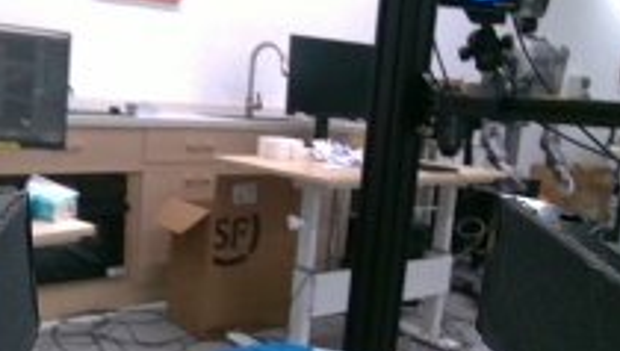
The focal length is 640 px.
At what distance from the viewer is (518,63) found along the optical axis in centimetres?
113.6

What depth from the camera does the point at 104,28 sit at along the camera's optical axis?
305.1 cm

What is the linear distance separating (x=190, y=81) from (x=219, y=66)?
205mm

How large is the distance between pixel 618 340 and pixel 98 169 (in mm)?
2613

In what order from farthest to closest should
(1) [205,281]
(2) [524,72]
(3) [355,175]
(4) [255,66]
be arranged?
(4) [255,66] → (1) [205,281] → (3) [355,175] → (2) [524,72]

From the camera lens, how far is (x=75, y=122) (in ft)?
8.028

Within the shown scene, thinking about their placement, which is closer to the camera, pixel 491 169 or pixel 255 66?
pixel 491 169

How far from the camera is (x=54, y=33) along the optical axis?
1.649m

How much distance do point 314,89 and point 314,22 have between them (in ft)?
3.582

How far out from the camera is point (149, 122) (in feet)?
8.746

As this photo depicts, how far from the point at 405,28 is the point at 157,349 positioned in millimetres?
1627

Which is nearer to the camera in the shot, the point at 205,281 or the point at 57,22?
the point at 205,281

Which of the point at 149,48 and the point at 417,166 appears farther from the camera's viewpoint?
the point at 149,48

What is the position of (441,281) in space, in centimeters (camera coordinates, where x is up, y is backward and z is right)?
(-42.4, -265.2, 50.7)

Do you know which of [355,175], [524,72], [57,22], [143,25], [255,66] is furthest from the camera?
[255,66]

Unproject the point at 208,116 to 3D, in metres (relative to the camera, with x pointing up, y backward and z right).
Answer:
(0.292, -3.148, -0.508)

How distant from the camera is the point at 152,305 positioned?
275.4cm

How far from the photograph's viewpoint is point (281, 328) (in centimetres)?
267.2

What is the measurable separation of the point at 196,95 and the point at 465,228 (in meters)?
1.639

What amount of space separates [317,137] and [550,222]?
9.579 feet

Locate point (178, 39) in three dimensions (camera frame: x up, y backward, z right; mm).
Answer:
(717, -3349, -697)

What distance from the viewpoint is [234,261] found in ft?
8.127

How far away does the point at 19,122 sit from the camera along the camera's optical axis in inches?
63.69
